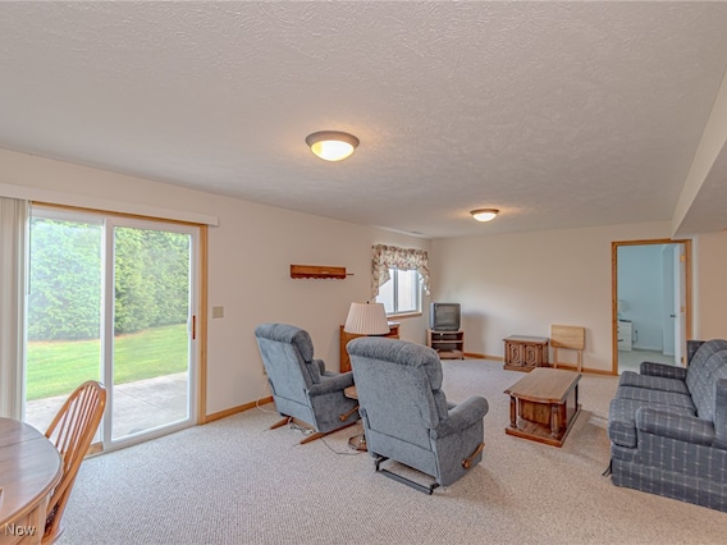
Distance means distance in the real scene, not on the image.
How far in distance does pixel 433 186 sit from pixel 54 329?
3400 mm

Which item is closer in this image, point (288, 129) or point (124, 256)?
point (288, 129)

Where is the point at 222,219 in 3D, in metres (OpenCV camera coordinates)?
(-1.52, -0.57, 4.05)

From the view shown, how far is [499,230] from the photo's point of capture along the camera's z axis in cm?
647

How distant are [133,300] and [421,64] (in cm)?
319

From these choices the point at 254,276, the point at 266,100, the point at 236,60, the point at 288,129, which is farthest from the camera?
the point at 254,276

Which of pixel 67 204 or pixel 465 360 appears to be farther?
pixel 465 360

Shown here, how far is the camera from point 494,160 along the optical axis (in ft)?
9.21

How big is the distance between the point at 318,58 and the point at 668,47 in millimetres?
1394

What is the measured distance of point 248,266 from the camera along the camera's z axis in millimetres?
4301

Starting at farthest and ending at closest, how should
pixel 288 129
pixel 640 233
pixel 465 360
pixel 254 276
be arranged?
pixel 465 360 → pixel 640 233 → pixel 254 276 → pixel 288 129

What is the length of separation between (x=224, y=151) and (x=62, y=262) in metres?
1.66

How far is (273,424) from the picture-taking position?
3.79 metres

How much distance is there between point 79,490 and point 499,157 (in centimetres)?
381

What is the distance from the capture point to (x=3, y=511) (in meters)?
1.10

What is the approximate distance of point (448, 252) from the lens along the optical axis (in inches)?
295

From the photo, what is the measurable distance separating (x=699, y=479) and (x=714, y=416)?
42cm

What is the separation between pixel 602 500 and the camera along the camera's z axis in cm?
242

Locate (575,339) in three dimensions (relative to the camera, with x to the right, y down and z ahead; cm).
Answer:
(346, 109, 595)

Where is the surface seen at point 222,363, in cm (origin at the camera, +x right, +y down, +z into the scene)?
(-151, 98, 402)

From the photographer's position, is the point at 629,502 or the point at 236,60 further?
the point at 629,502

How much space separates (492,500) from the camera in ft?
8.03

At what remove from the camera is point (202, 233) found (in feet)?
12.8
